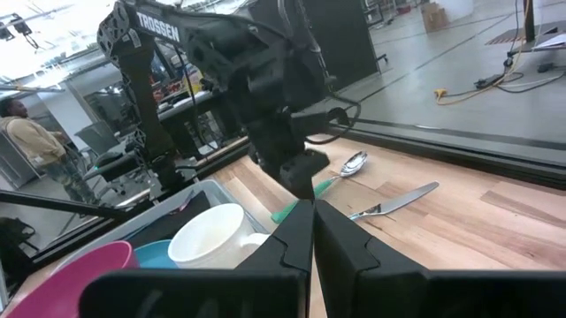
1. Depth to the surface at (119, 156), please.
Approximately 1.213m.
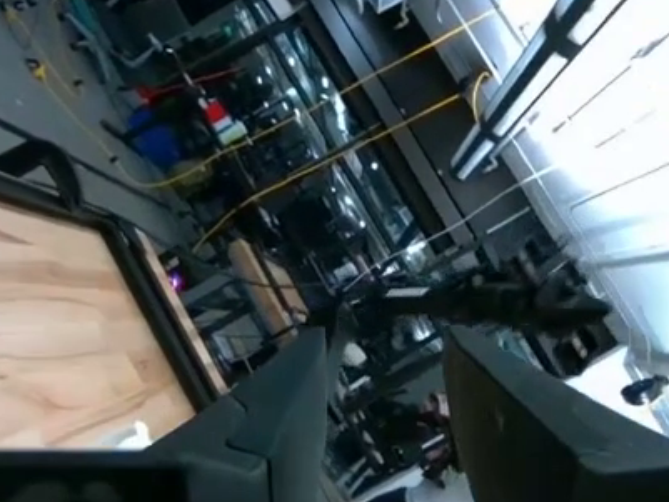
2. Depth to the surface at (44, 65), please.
Approximately 3.501m.
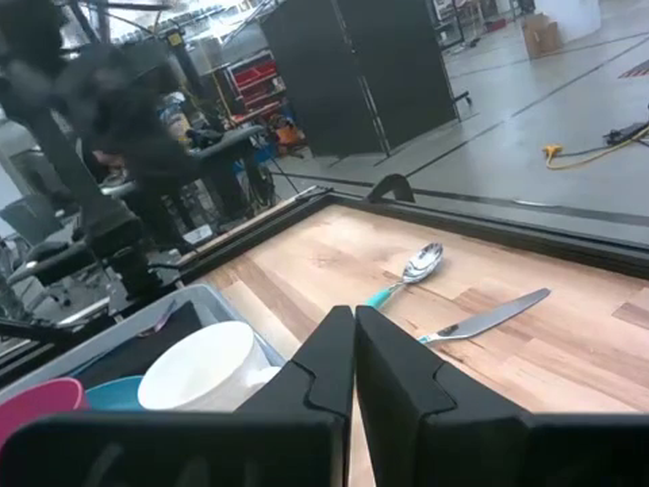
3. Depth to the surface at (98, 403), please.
Approximately 0.438m.
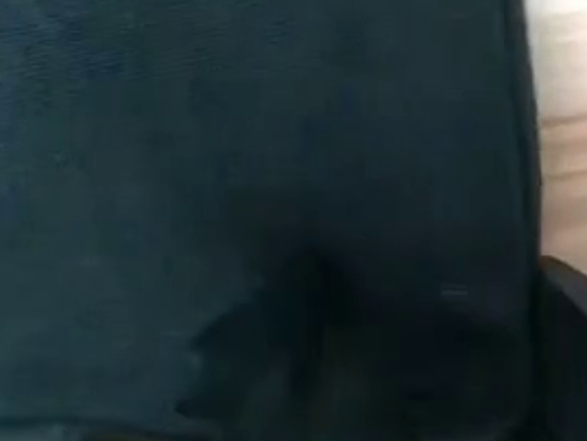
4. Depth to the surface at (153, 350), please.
Approximately 0.120m.
